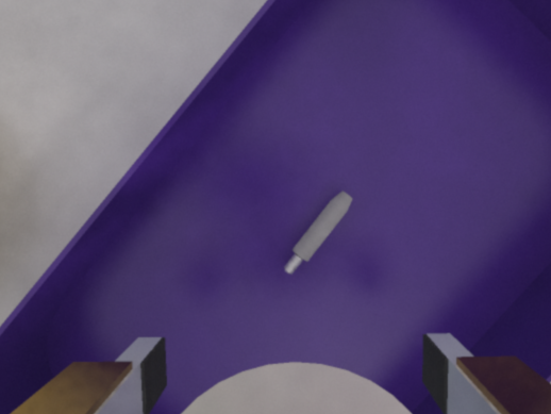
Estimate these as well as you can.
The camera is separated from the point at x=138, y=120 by 22 centimeters.
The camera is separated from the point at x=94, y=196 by 22 centimeters.
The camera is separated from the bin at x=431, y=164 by 21 centimeters.
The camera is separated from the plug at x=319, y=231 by 21 centimeters.
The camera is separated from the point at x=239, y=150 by 21 centimeters.
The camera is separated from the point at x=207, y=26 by 21 centimeters.
